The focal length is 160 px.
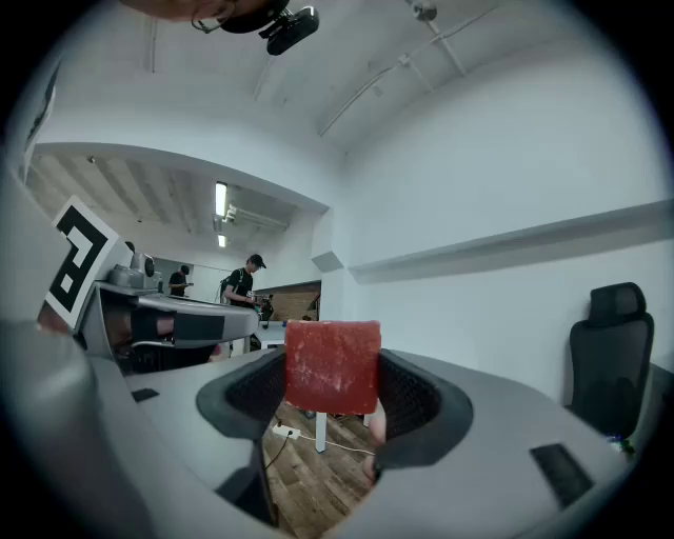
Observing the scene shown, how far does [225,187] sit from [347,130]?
7.013 ft

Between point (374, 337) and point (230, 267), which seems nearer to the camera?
point (374, 337)

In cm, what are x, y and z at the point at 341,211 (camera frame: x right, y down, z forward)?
(6.1, -64.0, 167.6)

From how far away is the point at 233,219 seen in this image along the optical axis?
3092 millimetres

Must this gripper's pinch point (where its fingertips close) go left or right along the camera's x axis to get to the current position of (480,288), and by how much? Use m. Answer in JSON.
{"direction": "right", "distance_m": 0.903}

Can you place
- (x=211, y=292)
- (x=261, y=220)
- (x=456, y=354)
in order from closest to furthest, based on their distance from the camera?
(x=456, y=354) < (x=261, y=220) < (x=211, y=292)

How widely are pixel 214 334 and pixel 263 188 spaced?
5.561 ft

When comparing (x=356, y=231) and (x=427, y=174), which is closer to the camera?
(x=427, y=174)

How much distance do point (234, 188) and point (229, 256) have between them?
343.0 centimetres

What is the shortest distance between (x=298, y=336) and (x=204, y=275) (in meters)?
6.513

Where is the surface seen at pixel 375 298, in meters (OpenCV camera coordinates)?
(0.364, 0.269, 1.434)

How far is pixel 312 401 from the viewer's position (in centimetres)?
8.3

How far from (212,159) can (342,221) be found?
1.392 metres

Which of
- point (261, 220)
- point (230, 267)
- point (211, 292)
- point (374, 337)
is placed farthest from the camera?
point (230, 267)

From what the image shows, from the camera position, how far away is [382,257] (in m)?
1.254

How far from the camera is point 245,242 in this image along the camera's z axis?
208.48 inches

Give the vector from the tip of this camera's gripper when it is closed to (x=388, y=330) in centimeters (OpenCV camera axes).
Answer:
(44.5, 45.9, 115.2)

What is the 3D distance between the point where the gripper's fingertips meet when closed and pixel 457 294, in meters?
1.132

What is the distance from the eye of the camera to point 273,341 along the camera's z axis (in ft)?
4.770

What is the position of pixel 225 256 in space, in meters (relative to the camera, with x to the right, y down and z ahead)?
(-4.073, -0.486, 5.183)

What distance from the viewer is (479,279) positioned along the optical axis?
2.610ft

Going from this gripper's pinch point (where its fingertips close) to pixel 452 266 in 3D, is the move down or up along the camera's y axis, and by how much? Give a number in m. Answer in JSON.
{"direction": "up", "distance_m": 0.071}

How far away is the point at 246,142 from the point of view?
1193 millimetres

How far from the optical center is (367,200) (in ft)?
4.964

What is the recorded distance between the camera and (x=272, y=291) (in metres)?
4.002

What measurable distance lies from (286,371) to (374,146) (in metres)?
2.157
